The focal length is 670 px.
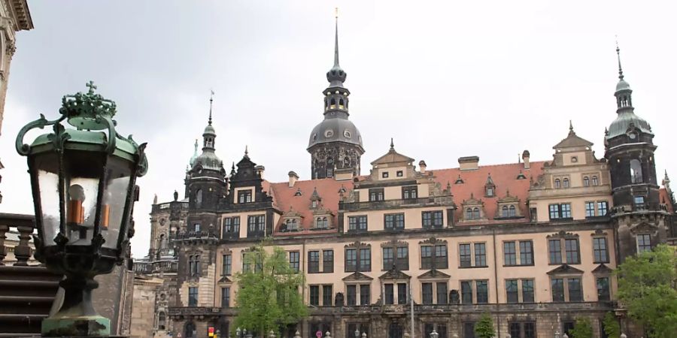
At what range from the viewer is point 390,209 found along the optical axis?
46.9m

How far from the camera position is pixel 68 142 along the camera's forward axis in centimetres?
539

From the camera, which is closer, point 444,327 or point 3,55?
point 3,55

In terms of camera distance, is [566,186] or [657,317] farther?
[566,186]

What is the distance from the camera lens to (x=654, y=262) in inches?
1454

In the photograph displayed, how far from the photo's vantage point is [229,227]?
5094cm

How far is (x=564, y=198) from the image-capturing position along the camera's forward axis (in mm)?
43750

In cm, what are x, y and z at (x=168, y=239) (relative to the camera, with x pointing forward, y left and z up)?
(7469, 1912, -789)

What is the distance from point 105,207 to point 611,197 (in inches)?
1664

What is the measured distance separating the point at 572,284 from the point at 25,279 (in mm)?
39223

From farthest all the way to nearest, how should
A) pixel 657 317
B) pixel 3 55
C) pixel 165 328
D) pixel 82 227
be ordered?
pixel 165 328
pixel 657 317
pixel 3 55
pixel 82 227

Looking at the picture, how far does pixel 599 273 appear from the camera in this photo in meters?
42.0

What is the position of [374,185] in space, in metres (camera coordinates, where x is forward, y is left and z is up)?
(47.59, -2.55, -1.21)

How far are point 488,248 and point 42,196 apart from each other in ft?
135

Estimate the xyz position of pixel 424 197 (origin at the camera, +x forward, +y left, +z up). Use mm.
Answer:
(46281, -5988, -2013)

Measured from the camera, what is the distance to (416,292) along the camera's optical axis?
4516 centimetres

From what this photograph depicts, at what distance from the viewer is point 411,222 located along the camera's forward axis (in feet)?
152

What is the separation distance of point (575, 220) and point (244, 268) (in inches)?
928

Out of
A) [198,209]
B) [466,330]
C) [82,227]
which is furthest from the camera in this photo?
[198,209]

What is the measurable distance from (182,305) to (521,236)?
24992 millimetres

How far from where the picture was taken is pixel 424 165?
4928 cm

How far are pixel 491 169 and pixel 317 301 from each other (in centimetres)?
1622

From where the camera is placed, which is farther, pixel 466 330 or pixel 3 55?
pixel 466 330
